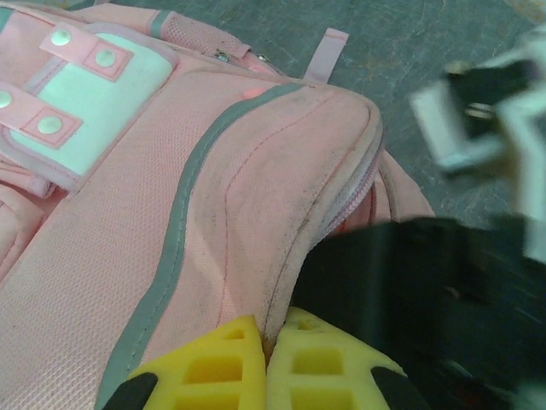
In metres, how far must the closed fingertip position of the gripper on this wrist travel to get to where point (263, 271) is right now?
0.016

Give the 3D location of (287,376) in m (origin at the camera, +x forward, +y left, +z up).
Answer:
(0.061, -0.003, -0.031)

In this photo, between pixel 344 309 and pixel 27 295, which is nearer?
pixel 344 309

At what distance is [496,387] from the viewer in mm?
79

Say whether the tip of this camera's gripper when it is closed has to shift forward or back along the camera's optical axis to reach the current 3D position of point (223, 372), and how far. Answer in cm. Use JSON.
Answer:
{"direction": "back", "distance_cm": 2.5}

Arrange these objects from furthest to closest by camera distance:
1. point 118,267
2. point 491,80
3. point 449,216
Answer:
point 449,216 > point 118,267 > point 491,80

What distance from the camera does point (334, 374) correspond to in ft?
0.226

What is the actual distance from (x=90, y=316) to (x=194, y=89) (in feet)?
0.422

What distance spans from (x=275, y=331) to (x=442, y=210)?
27.6cm

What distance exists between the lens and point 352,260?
0.117 meters

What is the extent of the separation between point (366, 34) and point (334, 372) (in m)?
0.400

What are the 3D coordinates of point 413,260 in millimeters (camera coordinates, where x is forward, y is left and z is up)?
(112, -48, -18)

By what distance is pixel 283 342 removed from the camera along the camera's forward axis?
7.3cm

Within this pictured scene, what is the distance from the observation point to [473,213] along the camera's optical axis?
11.95 inches

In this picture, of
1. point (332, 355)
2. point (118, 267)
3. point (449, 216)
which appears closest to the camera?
point (332, 355)

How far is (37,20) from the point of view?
23.6cm

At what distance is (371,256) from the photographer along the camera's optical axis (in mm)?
114

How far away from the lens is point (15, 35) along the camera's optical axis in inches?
9.00

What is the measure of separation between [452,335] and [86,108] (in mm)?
222

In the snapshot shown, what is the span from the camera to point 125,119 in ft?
0.667

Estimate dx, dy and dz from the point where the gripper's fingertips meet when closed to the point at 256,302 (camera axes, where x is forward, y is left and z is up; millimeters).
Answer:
(0, 5, 8)

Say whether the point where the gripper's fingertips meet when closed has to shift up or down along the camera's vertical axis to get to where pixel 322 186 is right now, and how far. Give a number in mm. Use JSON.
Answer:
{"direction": "up", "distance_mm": 40}

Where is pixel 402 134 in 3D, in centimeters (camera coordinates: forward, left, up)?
(33.3, -13.3, 7.1)

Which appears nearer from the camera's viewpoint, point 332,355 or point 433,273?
point 332,355

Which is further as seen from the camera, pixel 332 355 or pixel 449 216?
pixel 449 216

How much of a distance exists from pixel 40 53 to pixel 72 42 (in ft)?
0.079

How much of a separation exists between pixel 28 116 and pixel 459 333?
24.2cm
